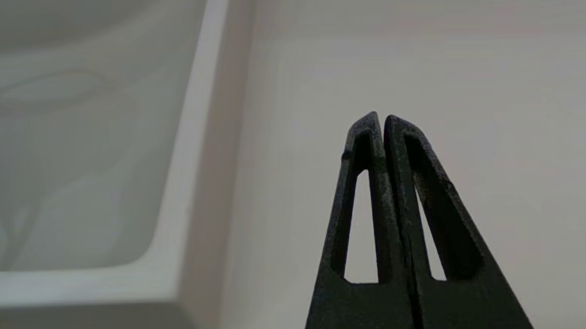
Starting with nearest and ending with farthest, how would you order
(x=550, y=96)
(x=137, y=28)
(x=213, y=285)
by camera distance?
(x=213, y=285)
(x=550, y=96)
(x=137, y=28)

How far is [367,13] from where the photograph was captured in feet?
1.279

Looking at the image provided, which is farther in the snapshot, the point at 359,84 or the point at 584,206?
the point at 359,84

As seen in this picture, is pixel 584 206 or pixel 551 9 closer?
pixel 584 206

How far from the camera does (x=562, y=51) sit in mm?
344

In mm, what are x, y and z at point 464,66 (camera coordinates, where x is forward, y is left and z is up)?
(345, -129, 73)

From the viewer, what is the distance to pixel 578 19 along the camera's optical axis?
1.194 ft

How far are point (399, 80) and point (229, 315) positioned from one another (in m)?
0.198

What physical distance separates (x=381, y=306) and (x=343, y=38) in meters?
0.325

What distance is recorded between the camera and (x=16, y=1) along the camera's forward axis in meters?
0.452

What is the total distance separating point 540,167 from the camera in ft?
0.945

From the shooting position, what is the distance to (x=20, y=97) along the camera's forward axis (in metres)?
0.447

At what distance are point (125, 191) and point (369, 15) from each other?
231mm

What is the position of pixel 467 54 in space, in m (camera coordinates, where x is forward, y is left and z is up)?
(0.351, -0.134, 0.084)

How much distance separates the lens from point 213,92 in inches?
11.40

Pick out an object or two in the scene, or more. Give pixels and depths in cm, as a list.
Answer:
- bare worktop (506, 143): 30.2 cm
- basin (95, 66): 45.2 cm

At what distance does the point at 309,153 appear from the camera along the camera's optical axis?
0.314 m

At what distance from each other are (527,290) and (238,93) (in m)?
0.219
